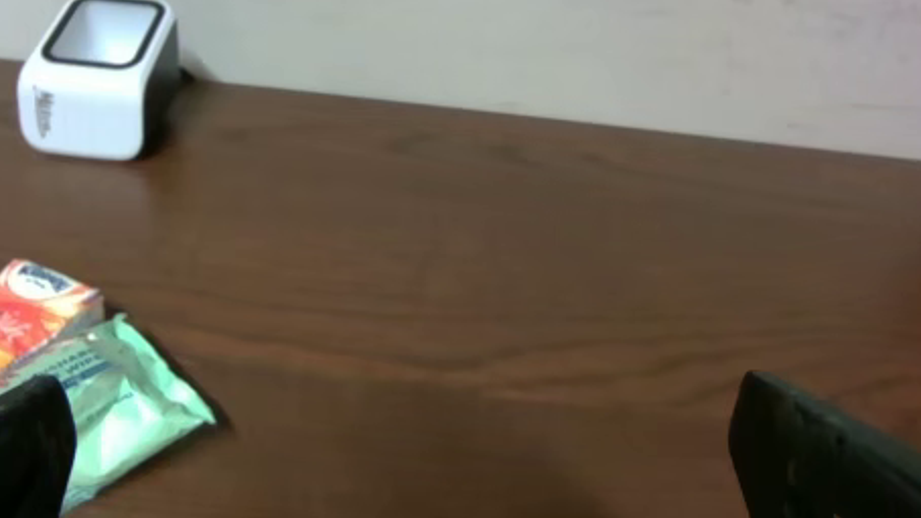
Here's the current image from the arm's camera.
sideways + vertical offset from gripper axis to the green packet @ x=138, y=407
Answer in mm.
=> Left 96 mm; down 103 mm
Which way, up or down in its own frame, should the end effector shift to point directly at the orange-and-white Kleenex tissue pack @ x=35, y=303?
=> Down
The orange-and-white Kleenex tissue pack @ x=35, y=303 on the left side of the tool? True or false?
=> True
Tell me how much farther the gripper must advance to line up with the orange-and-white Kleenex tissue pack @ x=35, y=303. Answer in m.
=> 0.179 m
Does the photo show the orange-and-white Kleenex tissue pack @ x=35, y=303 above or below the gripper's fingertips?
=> Above
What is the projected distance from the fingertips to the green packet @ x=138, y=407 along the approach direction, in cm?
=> 12.0 cm
